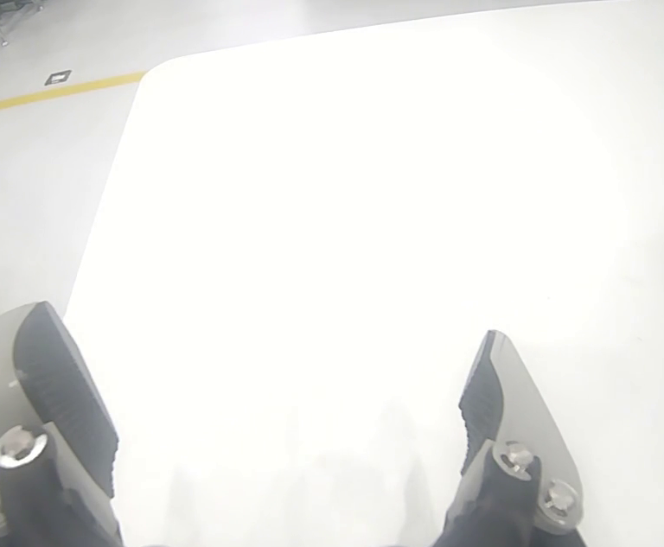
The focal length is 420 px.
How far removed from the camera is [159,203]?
1.087 ft

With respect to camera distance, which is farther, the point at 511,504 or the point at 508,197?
the point at 508,197

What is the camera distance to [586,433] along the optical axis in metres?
0.207

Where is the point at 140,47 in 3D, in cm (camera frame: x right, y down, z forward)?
(-102.1, -121.1, 219.2)

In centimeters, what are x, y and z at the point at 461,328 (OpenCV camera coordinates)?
(7.5, 3.2, 24.8)

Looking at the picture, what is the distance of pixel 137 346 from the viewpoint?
24.6cm

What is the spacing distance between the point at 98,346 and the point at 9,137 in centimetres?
213.4

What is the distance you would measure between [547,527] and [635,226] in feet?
0.933

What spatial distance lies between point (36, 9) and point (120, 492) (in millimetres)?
3829

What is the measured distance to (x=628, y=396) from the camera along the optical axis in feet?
0.717

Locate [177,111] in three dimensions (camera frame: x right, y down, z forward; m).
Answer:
(-0.156, -0.164, 0.419)

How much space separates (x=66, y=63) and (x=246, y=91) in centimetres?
241.5

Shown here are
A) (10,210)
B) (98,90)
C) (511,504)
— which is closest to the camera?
(511,504)

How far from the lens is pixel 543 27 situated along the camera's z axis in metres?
0.481

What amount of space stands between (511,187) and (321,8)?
238.2 cm

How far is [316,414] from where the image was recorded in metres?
0.217

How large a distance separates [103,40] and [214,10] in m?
0.662

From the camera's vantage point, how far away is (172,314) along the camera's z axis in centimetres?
26.2

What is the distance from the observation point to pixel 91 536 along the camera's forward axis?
0.062 metres

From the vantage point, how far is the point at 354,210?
0.315 meters

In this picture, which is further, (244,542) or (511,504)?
(244,542)

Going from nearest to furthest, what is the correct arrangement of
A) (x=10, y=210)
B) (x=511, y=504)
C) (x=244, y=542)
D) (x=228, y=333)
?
(x=511, y=504) < (x=244, y=542) < (x=228, y=333) < (x=10, y=210)

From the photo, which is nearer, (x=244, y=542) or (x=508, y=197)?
(x=244, y=542)
